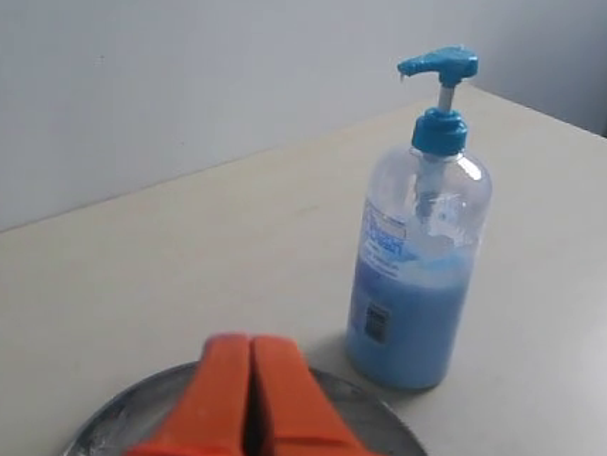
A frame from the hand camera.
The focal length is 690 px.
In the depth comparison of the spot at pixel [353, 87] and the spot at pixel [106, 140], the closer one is the spot at pixel [106, 140].
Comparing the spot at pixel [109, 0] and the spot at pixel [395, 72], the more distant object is the spot at pixel [395, 72].
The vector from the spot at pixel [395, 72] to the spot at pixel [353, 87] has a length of 0.081 meters.
